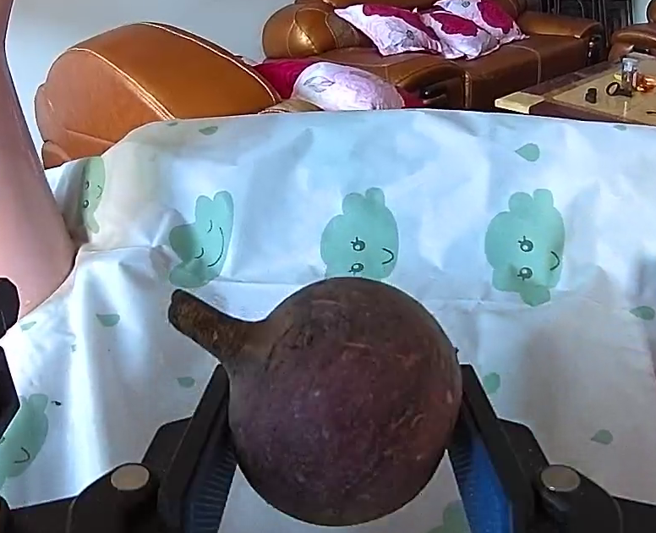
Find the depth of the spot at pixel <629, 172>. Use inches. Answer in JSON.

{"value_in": 9.8}

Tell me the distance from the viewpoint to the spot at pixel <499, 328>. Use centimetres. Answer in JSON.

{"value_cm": 23.4}

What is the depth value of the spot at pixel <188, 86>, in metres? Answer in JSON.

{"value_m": 1.090}

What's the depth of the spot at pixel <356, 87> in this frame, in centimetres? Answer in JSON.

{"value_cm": 129.1}

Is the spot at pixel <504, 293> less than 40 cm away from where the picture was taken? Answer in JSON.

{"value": true}

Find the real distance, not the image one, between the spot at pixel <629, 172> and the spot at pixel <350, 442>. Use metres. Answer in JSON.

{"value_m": 0.245}

